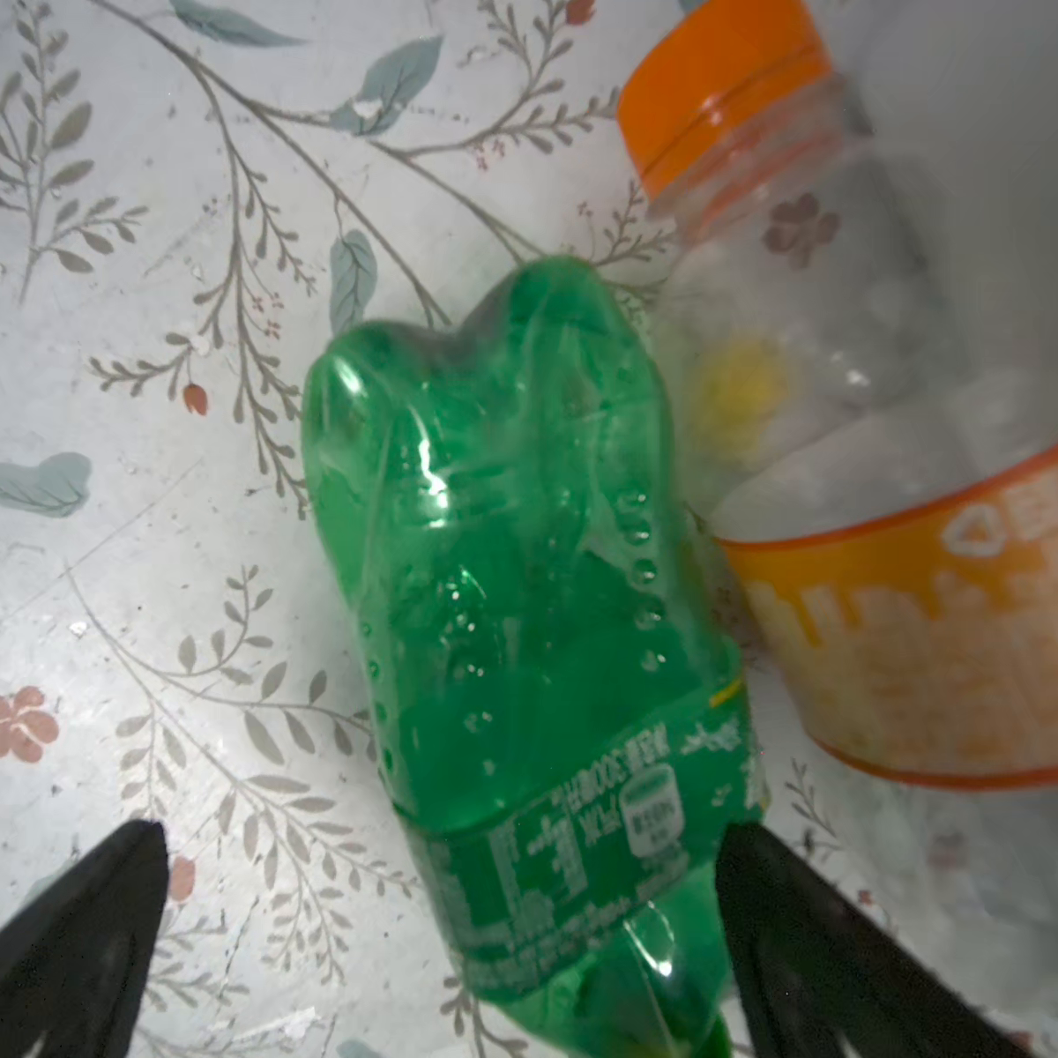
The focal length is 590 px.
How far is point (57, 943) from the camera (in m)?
0.070
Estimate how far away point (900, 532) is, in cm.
8.0
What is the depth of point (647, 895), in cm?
10.1
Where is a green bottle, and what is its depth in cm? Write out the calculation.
Location: (573, 773)
Edge pixels: (376, 725), (723, 635)
Size in pixels = √((723 - 376)² + (725 - 635)²) = 358 px
Real size ≈ 6.2 cm
Depth = focal length · real size / size in pixels = 590 · 6.2 / 358 = 10.2 cm
